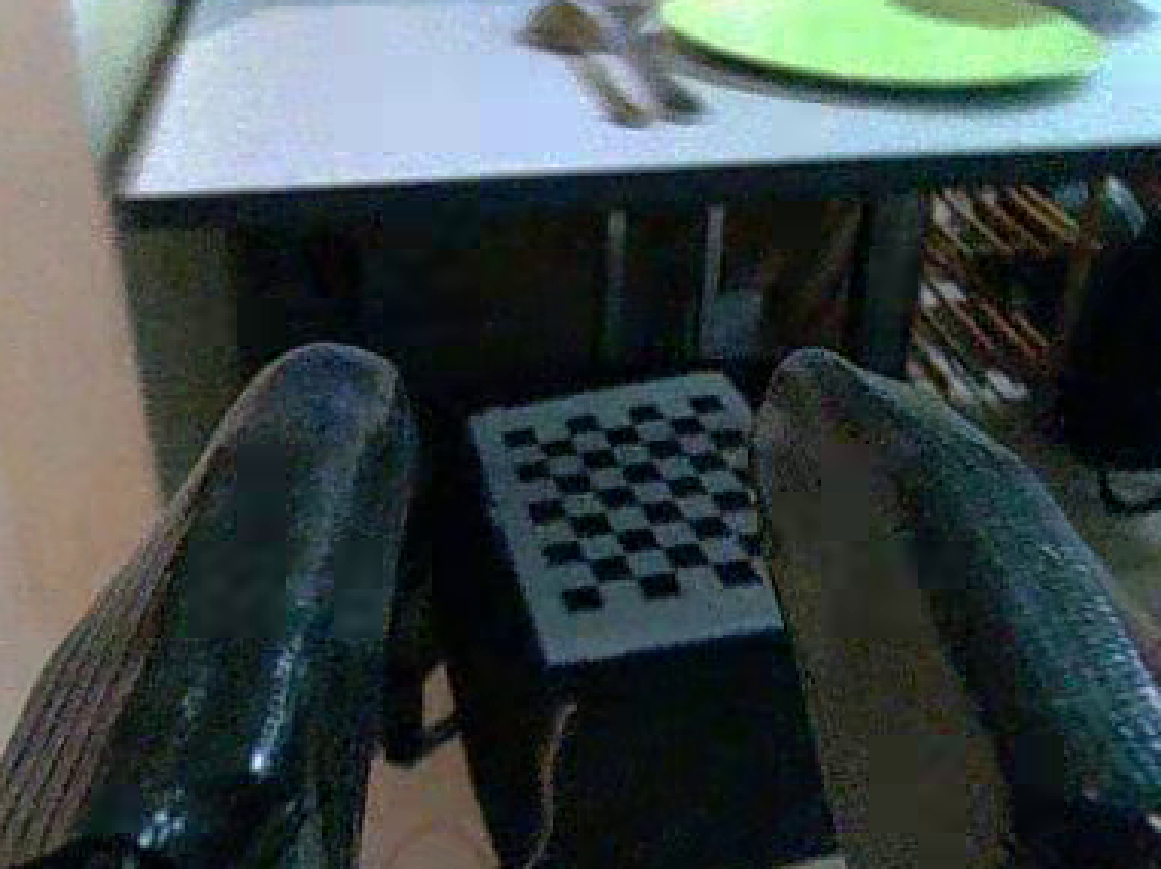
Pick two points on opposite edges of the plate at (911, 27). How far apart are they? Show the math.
Real size ~ 23.4 cm
Edge pixels: (663, 14), (1097, 38)
Apparent size = sqrt((1097 - 663)**2 + (38 - 14)**2) = 435 px
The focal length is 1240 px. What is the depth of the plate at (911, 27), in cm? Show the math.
Depth = focal length * real size / apparent size = 1240 * 23.4 / 435 = 66.7 cm
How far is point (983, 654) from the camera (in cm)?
6.4
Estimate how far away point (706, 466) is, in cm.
111.1
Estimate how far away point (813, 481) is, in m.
0.093
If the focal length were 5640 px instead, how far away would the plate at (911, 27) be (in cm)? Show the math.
Depth = focal length * real size / apparent size = 5640 * 23.4 / 435 = 303.4 cm
